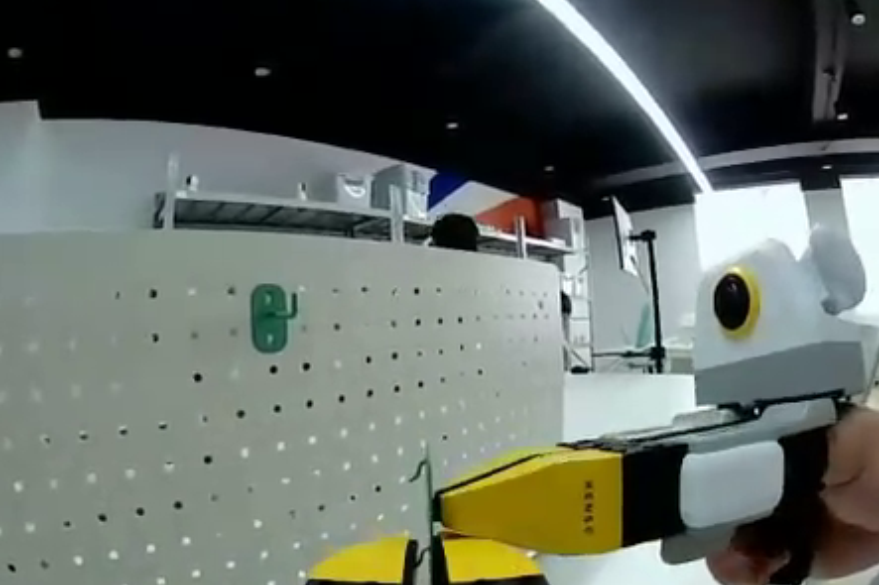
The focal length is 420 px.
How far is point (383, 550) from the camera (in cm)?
9.4
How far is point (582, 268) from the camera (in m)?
4.537
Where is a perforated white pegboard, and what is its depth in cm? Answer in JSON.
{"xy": [98, 488], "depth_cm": 18.1}
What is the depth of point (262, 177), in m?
2.663
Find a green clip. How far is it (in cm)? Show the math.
Position in the image: (274, 310)
Edges: (273, 284), (273, 351)
Size in pixels = 351 - 284 = 67 px
Real size: about 4.4 cm
Distance from the camera = focal length * real size / size in pixels = 420 * 4.4 / 67 = 27.6 cm
